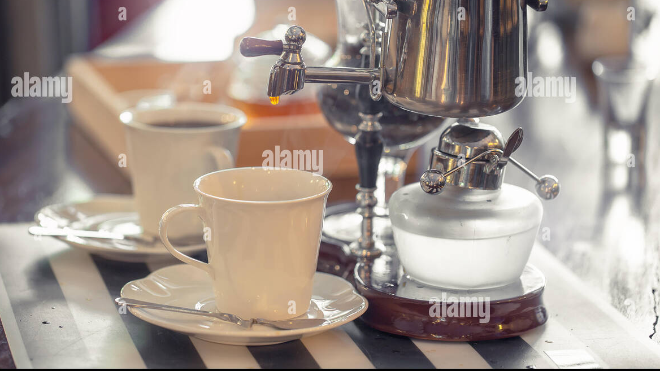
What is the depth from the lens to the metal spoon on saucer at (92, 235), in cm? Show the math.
Edge pixels: (28, 230), (154, 239)
Physical size across the line of sight ≈ 7.9 cm
Size in the image = sqrt((154 - 28)^2 + (239 - 230)^2) = 126 px
Focal length ≈ 1890 px
Distance from the camera = focal length * physical size / size in the image = 1890 * 7.9 / 126 = 118.5 cm
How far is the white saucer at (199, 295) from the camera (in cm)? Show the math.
Edge pixels: (120, 294), (367, 308)
Physical size across the line of sight ≈ 14.1 cm
Size in the image = sqrt((367 - 120)^2 + (308 - 294)^2) = 247 px
Distance from the camera = focal length * physical size / size in the image = 1890 * 14.1 / 247 = 107.9 cm
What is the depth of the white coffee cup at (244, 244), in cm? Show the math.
Edge pixels: (158, 235), (321, 235)
Physical size across the line of sight ≈ 9.0 cm
Size in the image = 321 - 158 = 163 px
Distance from the camera = focal length * physical size / size in the image = 1890 * 9.0 / 163 = 104.4 cm
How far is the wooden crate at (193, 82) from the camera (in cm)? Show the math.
Edge pixels: (70, 109), (327, 122)
Physical size across the line of sight ≈ 20.4 cm
Size in the image = sqrt((327 - 70)^2 + (122 - 109)^2) = 257 px
Distance from the camera = focal length * physical size / size in the image = 1890 * 20.4 / 257 = 150.0 cm
